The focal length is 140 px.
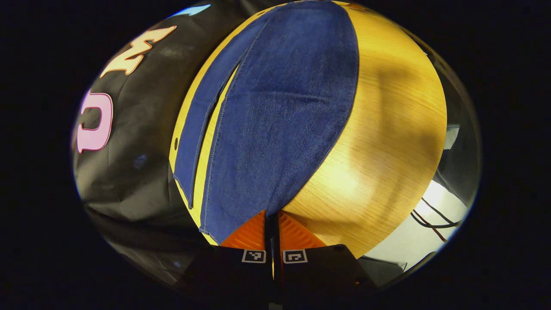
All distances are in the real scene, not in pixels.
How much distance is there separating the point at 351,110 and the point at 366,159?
0.156 ft

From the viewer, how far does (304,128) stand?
12.3 cm

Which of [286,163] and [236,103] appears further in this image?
[236,103]

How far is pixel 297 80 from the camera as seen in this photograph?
12.7 centimetres

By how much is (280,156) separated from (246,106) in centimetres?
9.6

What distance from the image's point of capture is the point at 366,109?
8.9 cm

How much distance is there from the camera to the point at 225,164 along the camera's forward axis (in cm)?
19.0

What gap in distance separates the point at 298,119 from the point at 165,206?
2.596 ft

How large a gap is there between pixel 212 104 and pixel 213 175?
0.526 feet

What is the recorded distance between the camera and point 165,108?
0.40 metres

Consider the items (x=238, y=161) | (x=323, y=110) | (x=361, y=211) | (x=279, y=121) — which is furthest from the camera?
(x=238, y=161)

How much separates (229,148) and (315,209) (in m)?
0.14

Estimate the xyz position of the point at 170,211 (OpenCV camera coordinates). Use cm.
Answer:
(-56.8, 32.9, 53.4)

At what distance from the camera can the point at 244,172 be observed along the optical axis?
0.17m

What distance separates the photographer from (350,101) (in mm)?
96

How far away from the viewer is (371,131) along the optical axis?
3.43 inches

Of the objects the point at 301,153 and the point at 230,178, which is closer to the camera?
the point at 301,153

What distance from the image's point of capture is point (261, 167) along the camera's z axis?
0.492ft

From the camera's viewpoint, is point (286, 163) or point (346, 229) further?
point (286, 163)

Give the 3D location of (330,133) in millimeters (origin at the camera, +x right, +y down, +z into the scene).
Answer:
(46, -23, 108)

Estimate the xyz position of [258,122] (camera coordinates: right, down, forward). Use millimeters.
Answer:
(-19, -48, 156)

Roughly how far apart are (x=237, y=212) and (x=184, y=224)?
65.8 centimetres

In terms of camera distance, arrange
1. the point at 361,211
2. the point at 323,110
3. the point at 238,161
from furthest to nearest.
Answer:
the point at 238,161 > the point at 323,110 > the point at 361,211
